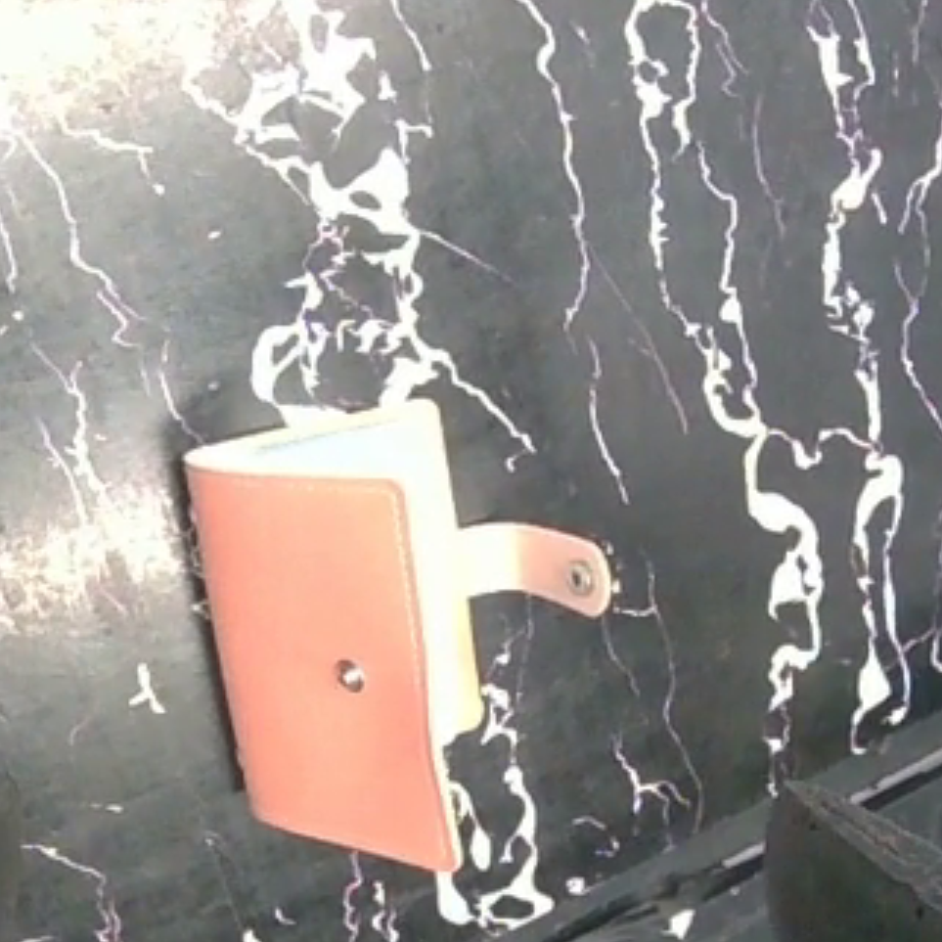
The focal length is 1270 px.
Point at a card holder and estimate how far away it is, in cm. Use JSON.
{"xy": [347, 570], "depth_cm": 30.6}
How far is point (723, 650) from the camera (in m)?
0.437
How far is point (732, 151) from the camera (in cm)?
38.2
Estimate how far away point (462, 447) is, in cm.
37.5
